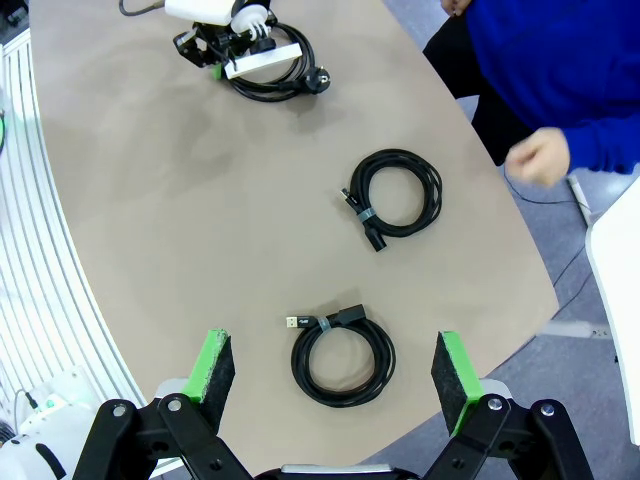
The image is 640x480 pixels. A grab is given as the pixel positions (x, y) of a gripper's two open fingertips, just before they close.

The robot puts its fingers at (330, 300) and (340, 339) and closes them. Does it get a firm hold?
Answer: Yes

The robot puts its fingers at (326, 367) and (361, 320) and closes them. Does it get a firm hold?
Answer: No

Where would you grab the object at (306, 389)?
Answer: [[355, 342], [377, 315]]

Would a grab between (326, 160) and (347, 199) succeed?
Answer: No

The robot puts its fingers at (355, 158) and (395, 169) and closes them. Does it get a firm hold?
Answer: No

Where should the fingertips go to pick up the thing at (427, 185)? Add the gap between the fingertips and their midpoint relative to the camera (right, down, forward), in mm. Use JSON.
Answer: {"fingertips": [[397, 210], [422, 248]], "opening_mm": 61, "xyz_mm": [117, -25, 472]}

